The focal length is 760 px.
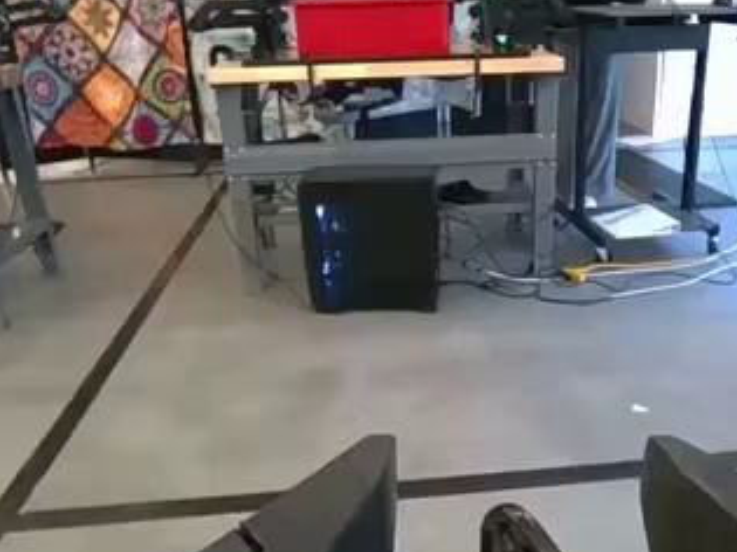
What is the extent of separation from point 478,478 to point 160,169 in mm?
4028

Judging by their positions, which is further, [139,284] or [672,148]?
[672,148]

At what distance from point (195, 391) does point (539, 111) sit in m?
1.631

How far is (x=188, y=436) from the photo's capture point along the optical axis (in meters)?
2.132

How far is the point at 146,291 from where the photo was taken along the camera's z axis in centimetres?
320.0

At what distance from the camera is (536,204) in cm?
298.5

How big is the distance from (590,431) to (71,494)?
134.0 cm

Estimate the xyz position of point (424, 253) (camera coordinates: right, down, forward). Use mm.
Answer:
(209, -77, 2740)

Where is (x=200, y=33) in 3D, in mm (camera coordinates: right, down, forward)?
(-631, -920, 3071)

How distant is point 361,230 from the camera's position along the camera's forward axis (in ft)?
8.984

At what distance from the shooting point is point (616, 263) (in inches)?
120.00

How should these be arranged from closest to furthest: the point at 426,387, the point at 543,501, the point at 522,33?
1. the point at 543,501
2. the point at 426,387
3. the point at 522,33

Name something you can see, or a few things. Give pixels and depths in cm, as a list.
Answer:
- red bin (373, 24): 272.1 cm
- patterned quilt (99, 19): 515.9 cm
- computer tower (370, 246): 275.6 cm
- floor (167, 382): 244.8 cm

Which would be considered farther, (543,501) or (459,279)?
(459,279)

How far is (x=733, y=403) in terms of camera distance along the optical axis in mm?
2043

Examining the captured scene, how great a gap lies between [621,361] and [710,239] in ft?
3.887

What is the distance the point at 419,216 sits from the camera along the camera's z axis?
268.4cm

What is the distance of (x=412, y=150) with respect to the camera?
2.867m
